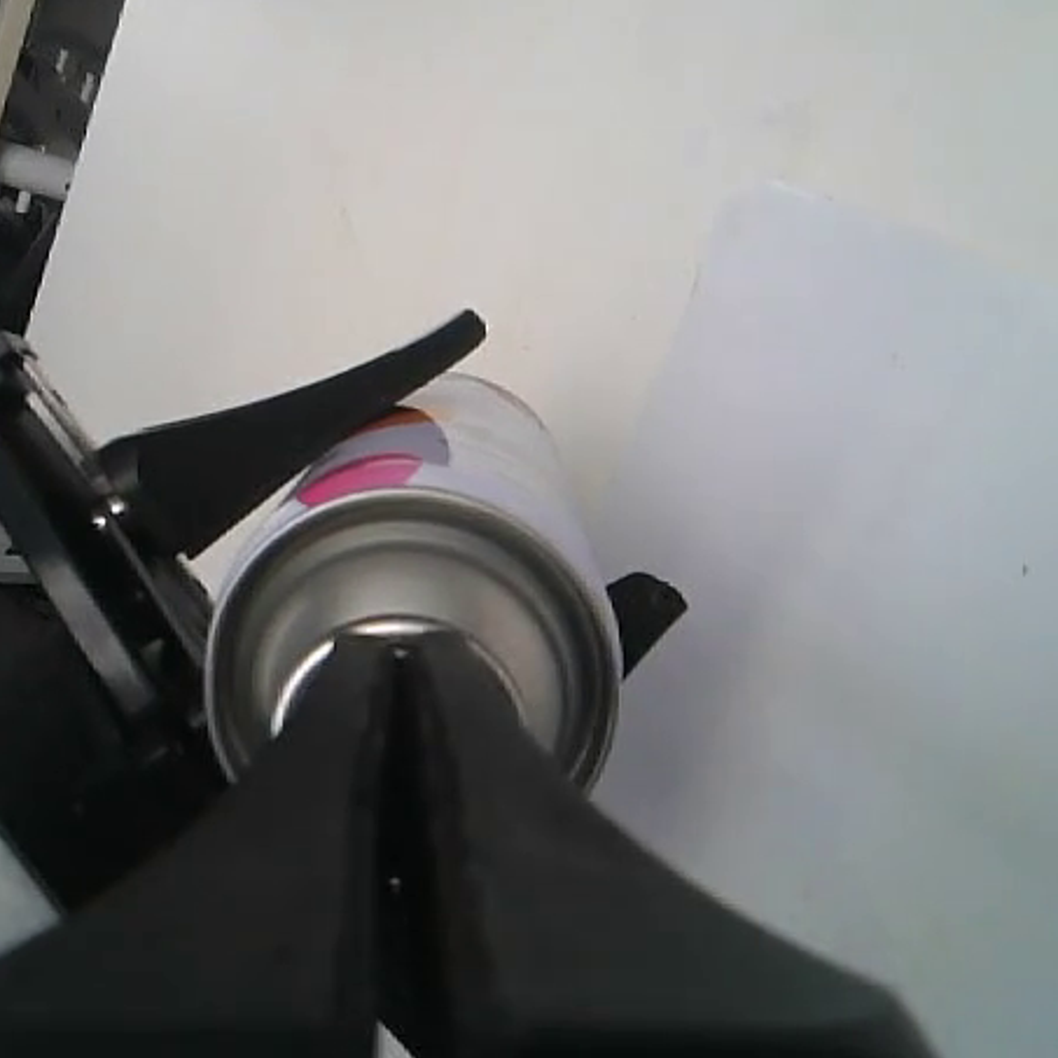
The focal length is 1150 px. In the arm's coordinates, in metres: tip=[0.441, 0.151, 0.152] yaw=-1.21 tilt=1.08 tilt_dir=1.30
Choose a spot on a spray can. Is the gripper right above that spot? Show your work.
Spray can: at (444, 538)
Going straight down, the gripper lands at: (609, 772)
Offset right in the image ≈ -0.008 m
Offset up in the image ≈ 0.027 m
Image right, in the arm's axes = (cos(yaw), sin(yaw)) = (cos(-1.21), sin(-1.21)) = (0.353, -0.936)
Image up, in the arm's axes = (-sin(yaw), cos(yaw)) = (0.936, 0.353)
Move = offset right × image right + offset up × image up = -0.008 × (0.353, -0.936) + 0.027 × (0.936, 0.353) = (0.022, 0.017) m
New position = tip + move = (0.441, 0.151) + (0.022, 0.017) = (0.463, 0.168) m
Distance to move = √(0.022² + 0.017²) = 0.028 m
Lined up (within 0.02 m)? 0.028 ≥ 0.02, so no
